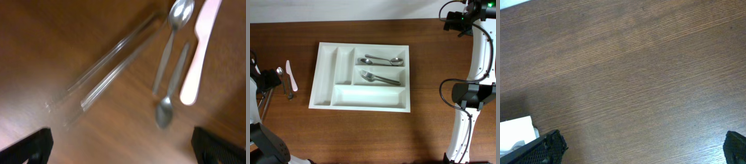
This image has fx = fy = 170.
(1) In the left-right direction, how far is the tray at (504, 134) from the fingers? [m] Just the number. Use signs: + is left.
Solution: +0.220
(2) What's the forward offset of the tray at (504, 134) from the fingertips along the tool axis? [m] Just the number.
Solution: 0.129
